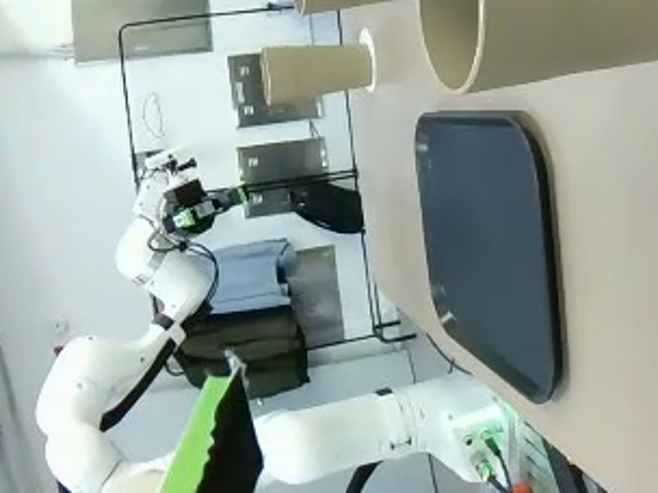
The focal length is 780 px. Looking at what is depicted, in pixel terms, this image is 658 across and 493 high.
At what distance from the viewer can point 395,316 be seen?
479.5 centimetres

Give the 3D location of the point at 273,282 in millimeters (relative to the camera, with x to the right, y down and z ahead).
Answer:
(-314, 203, 4431)

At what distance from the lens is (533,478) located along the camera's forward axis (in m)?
1.14

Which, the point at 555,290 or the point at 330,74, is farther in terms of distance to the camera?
the point at 330,74

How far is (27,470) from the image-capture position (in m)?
4.56

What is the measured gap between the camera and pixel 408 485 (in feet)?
16.77

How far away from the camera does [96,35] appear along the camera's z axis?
4.30 meters

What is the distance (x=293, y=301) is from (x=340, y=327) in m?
0.33

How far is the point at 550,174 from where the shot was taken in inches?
24.06

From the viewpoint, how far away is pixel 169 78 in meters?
4.40

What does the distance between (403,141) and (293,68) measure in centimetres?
20.5

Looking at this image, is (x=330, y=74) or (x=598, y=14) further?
(x=330, y=74)

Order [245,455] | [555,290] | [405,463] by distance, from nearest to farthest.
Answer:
1. [245,455]
2. [555,290]
3. [405,463]

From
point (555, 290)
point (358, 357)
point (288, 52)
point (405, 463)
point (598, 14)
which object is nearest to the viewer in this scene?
point (598, 14)

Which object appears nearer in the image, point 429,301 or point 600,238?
point 600,238

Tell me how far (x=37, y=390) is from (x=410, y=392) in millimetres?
3875

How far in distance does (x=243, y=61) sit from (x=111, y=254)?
135.6cm

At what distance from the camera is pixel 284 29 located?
4454mm

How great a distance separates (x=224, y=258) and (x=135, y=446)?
132.3 cm

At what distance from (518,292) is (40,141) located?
162.98 inches

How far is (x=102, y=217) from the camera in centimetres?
447.0

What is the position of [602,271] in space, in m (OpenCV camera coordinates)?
(0.200, 0.020, 0.552)

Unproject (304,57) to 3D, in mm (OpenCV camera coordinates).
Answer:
(-39, -270, 1105)
